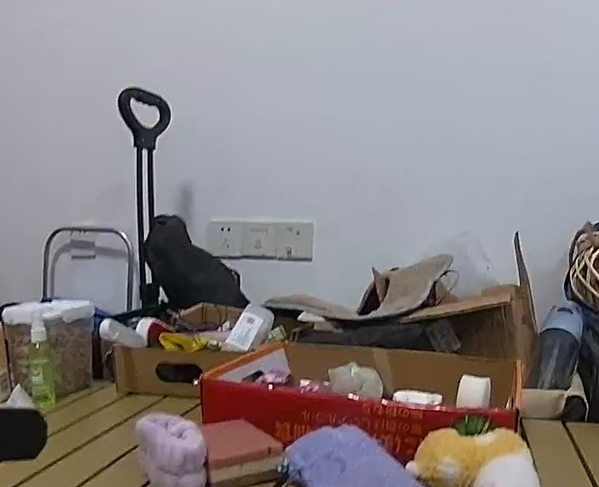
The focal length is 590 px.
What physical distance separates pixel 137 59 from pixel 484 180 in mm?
926

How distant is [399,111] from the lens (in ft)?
4.258

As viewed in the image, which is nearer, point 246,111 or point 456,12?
point 456,12

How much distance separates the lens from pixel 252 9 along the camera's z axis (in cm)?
138.9

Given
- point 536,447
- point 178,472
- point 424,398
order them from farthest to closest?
1. point 424,398
2. point 536,447
3. point 178,472

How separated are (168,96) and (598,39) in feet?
3.390

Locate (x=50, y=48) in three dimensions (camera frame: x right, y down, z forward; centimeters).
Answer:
(-72.1, -59.2, 154.3)

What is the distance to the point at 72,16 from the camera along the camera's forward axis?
1.525 meters

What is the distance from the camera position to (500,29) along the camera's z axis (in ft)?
4.053

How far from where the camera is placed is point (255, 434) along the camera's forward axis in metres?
0.530

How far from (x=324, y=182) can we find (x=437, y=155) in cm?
25.9

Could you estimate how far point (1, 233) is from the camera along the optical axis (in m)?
1.593

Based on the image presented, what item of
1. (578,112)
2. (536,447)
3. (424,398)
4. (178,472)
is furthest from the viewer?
(578,112)

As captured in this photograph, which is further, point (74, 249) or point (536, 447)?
point (74, 249)

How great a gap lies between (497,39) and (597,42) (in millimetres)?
231

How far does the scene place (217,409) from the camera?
0.592 metres

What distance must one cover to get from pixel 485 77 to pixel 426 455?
1007mm

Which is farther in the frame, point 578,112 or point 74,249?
point 74,249

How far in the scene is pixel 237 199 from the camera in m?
1.404

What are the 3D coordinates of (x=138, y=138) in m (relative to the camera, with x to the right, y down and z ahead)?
(-0.331, -0.225, 1.181)

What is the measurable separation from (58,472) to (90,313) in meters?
0.355

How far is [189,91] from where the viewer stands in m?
1.434

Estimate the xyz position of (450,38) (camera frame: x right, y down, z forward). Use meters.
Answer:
(0.326, -0.482, 1.266)
